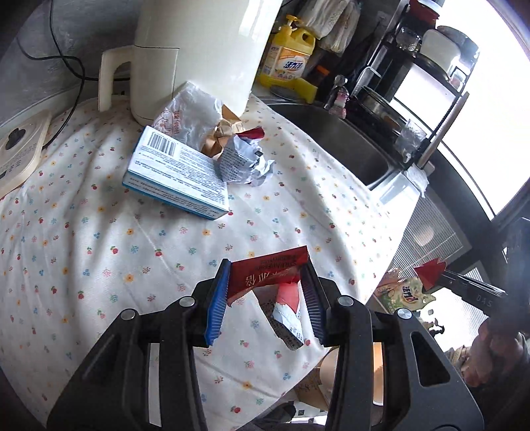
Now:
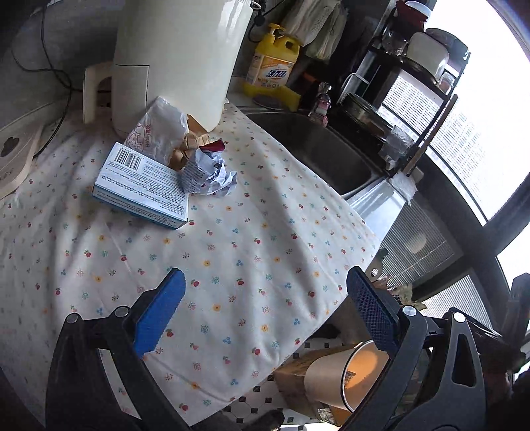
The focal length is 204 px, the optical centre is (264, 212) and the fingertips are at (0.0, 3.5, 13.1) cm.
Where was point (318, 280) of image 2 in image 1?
[356, 268]
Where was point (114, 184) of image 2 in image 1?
[150, 170]
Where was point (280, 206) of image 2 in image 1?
[316, 195]
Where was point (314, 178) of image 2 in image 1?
[342, 169]
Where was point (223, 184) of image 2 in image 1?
[263, 172]
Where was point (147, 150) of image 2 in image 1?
[176, 136]
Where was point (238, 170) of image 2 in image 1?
[272, 159]
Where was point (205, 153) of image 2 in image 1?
[244, 140]
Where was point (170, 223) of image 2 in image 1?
[209, 213]
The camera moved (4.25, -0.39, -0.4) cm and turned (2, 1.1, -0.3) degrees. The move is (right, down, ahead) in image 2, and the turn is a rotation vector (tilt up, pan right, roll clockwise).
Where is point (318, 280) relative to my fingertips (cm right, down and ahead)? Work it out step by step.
Match in image 1: (356, 268)
Lens distortion: too large to triangulate
Estimated depth: about 22.2 cm
Right of the camera: about 6.2 cm
Down from the camera: about 7.9 cm
Offset = (right, down, depth) - fingertips = (6.2, 7.9, 22.2) - (0.0, 3.5, 13.1) = (6.2, 4.4, 9.1) cm
Between the fingers? no
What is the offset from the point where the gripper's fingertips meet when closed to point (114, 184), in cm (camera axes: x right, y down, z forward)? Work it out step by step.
Match in image 1: (150, 170)
Lens distortion: too large to triangulate
Estimated depth: about 14.9 cm
Right of the camera: about -13.8 cm
Down from the camera: about -2.6 cm
Offset = (right, down, depth) - fingertips = (-13.8, -2.6, 14.9) - (0.0, 3.5, 13.1) = (-13.8, -6.1, 1.8) cm
Between the fingers? no
